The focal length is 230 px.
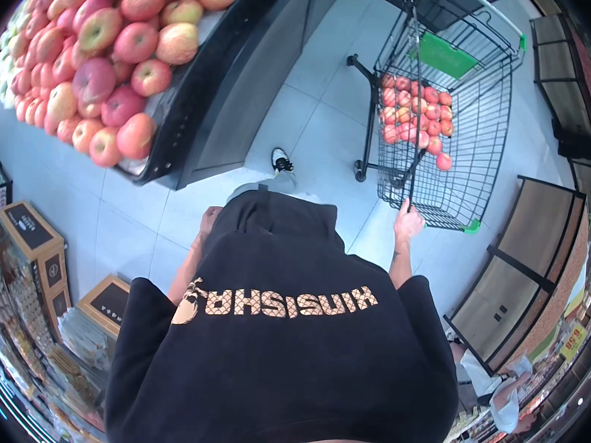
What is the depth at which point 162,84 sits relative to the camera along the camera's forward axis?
0.267m

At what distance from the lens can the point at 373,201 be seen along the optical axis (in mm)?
1331

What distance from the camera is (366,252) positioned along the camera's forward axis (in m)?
1.431

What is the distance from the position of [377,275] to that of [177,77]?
0.472 metres

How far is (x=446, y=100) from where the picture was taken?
0.743 meters

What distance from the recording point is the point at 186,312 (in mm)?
207

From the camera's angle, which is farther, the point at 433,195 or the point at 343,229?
the point at 343,229

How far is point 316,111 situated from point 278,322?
1.217 m

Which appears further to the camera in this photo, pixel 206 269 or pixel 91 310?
pixel 91 310

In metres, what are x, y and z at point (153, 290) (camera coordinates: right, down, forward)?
(-0.213, 0.103, 0.280)

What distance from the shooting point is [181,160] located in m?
0.435

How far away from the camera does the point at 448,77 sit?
653 mm

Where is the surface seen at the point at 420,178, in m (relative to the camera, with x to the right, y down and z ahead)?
(0.543, -0.185, 0.866)

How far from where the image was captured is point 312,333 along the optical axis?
21.4 cm

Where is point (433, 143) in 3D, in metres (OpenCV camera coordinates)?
(0.576, -0.328, 0.783)

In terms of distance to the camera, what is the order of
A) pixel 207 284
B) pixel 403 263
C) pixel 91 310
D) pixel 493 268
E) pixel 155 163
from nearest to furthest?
pixel 207 284 → pixel 155 163 → pixel 403 263 → pixel 91 310 → pixel 493 268

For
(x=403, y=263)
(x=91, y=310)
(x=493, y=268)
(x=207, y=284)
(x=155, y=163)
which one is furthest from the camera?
(x=493, y=268)

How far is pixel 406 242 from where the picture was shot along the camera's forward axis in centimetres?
54.7

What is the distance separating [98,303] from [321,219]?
1.535 metres

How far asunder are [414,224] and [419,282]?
0.272 m

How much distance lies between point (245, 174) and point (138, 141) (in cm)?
98.6

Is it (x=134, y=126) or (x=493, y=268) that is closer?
(x=134, y=126)

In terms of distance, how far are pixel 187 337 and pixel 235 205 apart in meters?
0.327
